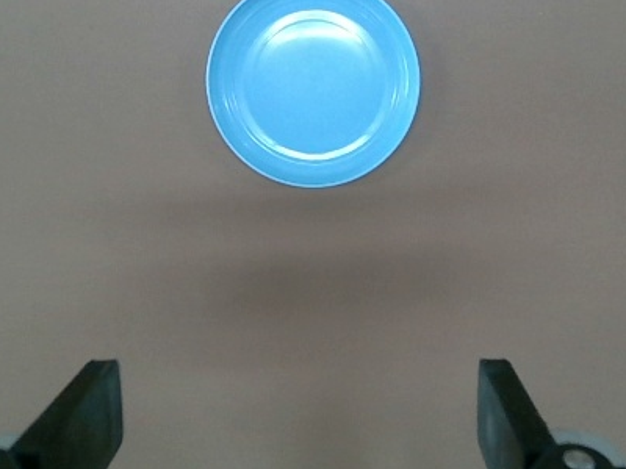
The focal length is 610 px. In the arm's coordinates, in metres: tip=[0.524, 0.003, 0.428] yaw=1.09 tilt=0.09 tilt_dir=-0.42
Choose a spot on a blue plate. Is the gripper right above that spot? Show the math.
Blue plate: at (312, 68)
Where the gripper would land: (326, 129)
Offset right in the picture ≈ -0.013 m
Offset up in the picture ≈ 0.059 m
Picture right, in the arm's axes = (cos(yaw), sin(yaw)) = (cos(1.09), sin(1.09)) = (0.462, 0.887)
Picture up, in the arm's axes = (-sin(yaw), cos(yaw)) = (-0.887, 0.462)
Move = offset right * picture right + offset up * picture up = -0.013 * (0.462, 0.887) + 0.059 * (-0.887, 0.462) = (-0.058, 0.016) m
Goal = tip + move = (0.524, 0.003) + (-0.058, 0.016) = (0.466, 0.019) m
Distance to move = sqrt((-0.058)^2 + 0.016^2) = 0.060 m
Lined up (within 0.02 m)? 0.060 >= 0.02, so no
